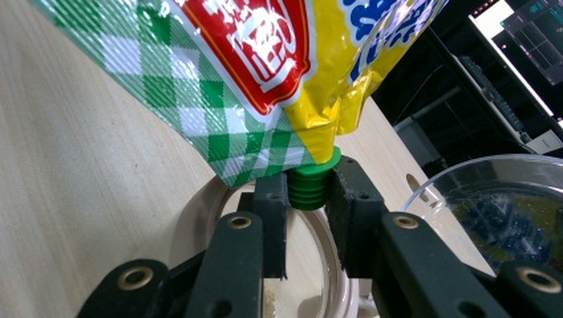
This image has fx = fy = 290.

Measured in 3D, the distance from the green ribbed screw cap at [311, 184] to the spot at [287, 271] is 15 centimeters.
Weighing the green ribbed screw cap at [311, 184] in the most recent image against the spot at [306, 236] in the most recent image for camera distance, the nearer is the green ribbed screw cap at [311, 184] in the most recent image.
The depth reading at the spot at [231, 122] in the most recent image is 7 centimeters.
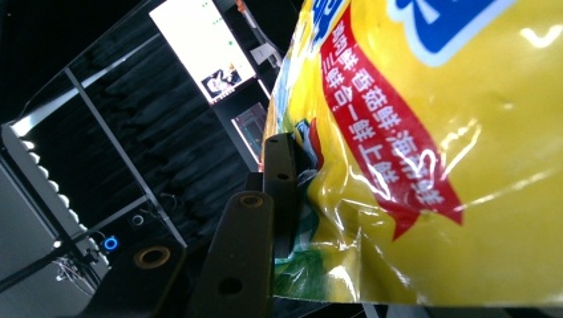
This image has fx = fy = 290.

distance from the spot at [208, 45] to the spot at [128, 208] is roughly 203 centimeters
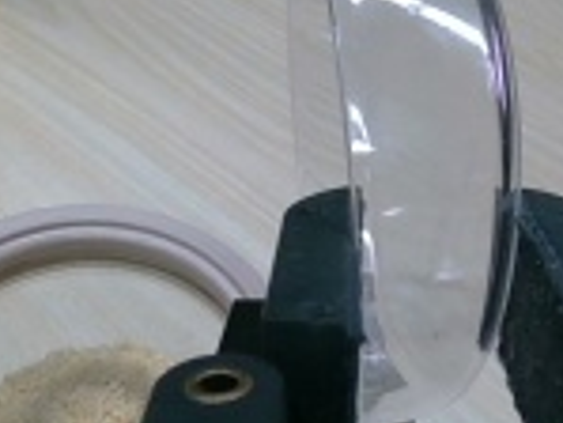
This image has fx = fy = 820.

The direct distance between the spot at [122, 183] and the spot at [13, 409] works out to 14 centimeters.
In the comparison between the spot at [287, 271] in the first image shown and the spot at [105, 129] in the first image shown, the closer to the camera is the spot at [105, 129] in the first image shown.
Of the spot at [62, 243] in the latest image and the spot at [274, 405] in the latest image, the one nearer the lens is the spot at [274, 405] in the latest image.
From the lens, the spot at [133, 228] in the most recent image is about 18 centimeters away.
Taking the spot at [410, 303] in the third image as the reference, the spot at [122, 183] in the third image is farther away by 23 centimeters.
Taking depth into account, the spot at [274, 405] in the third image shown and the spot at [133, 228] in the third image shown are 12 centimeters apart.
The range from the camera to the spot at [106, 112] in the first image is 19 centimeters.
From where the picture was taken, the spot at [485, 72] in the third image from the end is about 128 centimeters away.
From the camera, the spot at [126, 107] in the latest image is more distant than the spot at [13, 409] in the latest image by 16 centimeters.
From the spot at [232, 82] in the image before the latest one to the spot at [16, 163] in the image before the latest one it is 179 centimeters.
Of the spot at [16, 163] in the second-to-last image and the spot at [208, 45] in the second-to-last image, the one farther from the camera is the spot at [208, 45] in the second-to-last image.
